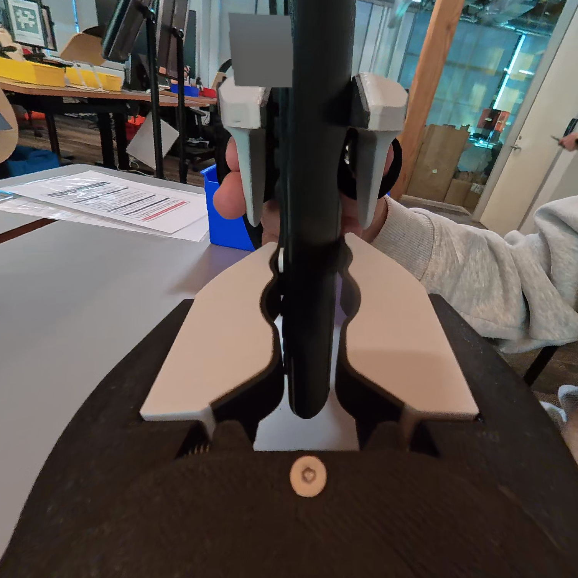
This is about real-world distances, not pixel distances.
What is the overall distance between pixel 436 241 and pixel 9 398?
358 millimetres

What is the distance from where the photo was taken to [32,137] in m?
3.624

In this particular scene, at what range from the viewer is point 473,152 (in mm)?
3968

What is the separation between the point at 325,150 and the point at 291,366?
0.290 feet

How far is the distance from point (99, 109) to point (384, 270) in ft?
9.291

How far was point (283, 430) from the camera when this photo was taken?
22.6 centimetres

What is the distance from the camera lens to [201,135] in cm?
343.2

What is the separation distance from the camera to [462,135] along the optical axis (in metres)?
3.679

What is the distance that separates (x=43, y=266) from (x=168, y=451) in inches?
14.87

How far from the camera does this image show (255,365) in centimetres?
7.6

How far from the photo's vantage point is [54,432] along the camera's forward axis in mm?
209

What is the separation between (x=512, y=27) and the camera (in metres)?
3.938

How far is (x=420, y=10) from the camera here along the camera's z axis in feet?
14.542

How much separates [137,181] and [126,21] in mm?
537

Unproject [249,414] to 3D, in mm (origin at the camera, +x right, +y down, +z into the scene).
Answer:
(-8, 28, 75)

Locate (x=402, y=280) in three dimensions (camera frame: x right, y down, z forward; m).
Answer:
(0.038, -0.004, 0.098)

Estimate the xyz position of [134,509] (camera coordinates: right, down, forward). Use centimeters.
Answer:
(-2.2, 3.2, 5.1)
